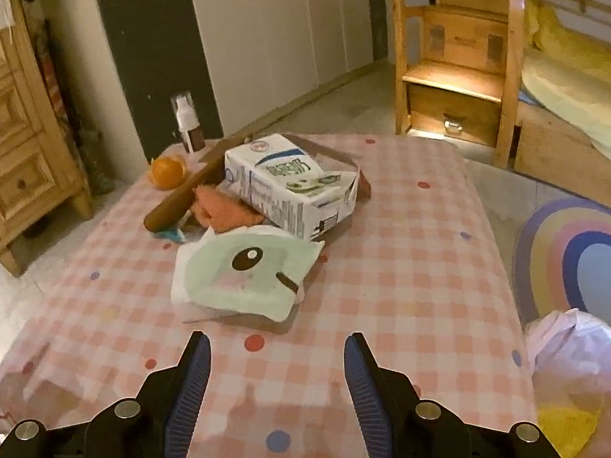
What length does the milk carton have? 11.7 cm
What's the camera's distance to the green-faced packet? 24.2 cm
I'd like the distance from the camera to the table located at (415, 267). 28.0 cm
